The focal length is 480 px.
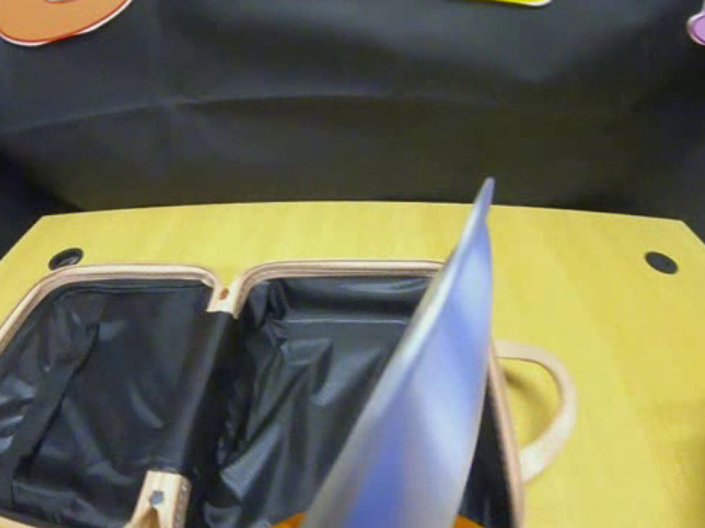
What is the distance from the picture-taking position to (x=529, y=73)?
1.664 feet

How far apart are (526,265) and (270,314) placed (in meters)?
0.312

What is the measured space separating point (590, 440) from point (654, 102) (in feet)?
1.681

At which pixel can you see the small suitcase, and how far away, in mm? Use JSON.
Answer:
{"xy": [207, 406], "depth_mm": 311}

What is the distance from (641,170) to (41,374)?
2.633 ft

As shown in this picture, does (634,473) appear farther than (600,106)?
No

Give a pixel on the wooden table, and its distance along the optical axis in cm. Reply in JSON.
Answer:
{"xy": [659, 415], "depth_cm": 33.9}

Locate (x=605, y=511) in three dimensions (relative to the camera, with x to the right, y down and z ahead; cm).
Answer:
(19.5, 21.1, 26.8)

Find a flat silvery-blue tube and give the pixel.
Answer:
(411, 429)

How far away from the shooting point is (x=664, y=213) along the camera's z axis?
0.625 meters

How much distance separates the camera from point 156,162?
60.7 centimetres

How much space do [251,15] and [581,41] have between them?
0.402m

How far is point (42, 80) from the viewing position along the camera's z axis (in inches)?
19.99

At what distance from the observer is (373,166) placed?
0.614 m

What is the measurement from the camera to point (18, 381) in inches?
13.02

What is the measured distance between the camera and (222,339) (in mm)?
357

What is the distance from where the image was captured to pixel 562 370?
1.068ft

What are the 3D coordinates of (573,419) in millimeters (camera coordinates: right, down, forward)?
(166, 130, 300)

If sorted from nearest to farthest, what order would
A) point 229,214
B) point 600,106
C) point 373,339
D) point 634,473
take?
point 634,473 → point 373,339 → point 600,106 → point 229,214

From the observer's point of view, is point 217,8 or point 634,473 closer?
point 634,473
